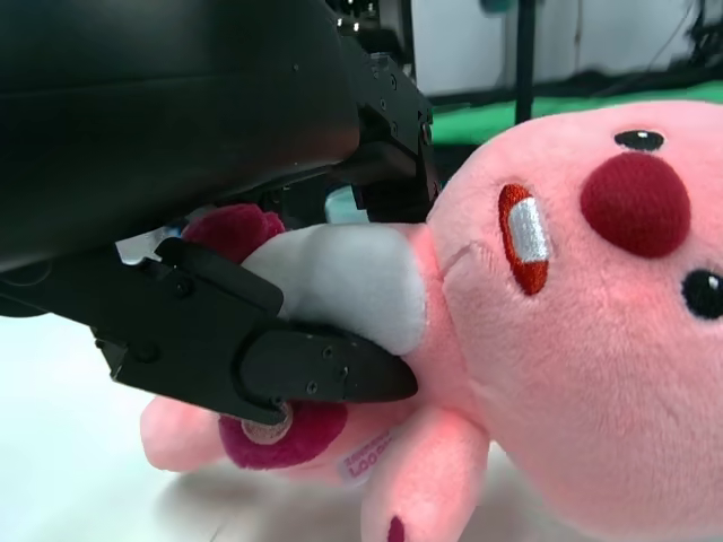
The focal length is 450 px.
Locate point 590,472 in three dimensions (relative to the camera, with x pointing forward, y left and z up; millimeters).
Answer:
(94, -47, -43)

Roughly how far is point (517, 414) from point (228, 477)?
0.601 feet

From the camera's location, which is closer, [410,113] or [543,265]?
[543,265]

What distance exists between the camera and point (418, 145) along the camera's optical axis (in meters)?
0.135

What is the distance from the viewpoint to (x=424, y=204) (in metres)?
0.141

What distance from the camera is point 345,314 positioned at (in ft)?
0.367

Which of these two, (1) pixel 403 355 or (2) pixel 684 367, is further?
(1) pixel 403 355

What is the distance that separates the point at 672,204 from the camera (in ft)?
0.273

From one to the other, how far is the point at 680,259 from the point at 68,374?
1.293 feet

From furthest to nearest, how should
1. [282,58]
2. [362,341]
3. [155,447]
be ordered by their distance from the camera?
[155,447] > [362,341] > [282,58]

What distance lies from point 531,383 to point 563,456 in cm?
1.8

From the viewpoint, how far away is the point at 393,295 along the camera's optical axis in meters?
0.109

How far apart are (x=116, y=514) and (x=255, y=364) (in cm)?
18.3

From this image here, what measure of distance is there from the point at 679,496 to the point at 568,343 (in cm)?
3.6

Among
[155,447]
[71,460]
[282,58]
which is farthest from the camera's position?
[71,460]

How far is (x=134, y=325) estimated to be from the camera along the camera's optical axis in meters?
0.080

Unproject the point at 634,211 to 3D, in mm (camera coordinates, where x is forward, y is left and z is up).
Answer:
(85, -51, 11)

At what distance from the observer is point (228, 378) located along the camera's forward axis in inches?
3.58

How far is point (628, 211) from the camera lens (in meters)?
0.085

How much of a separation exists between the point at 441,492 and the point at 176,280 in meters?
0.072

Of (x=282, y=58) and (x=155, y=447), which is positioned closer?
(x=282, y=58)

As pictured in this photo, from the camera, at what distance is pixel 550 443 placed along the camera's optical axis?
0.322 feet

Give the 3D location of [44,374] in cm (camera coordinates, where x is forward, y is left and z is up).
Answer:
(34.2, 24.9, -8.0)
